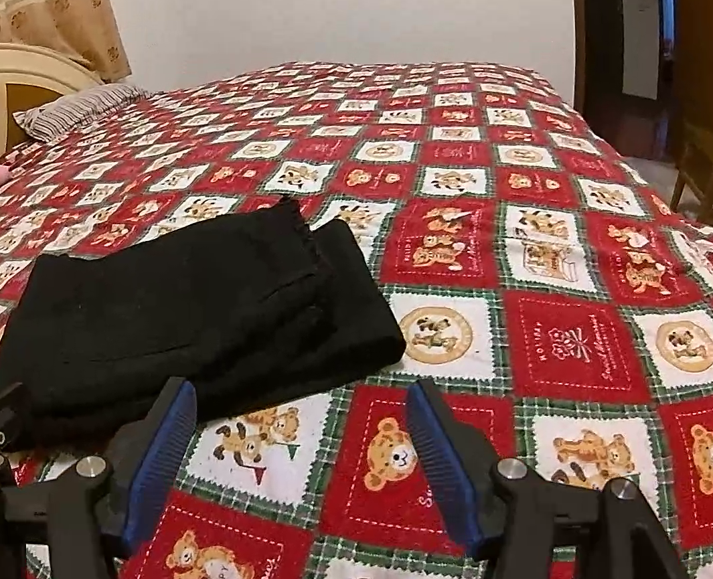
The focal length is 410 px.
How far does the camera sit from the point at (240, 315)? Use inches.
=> 10.0 in
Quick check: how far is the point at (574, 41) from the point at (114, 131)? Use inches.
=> 88.7 in
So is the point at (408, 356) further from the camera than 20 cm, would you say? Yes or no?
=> Yes
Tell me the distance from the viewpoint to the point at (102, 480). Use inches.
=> 2.6 in
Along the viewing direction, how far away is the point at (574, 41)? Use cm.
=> 172.8 cm
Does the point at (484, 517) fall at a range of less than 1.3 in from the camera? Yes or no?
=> No
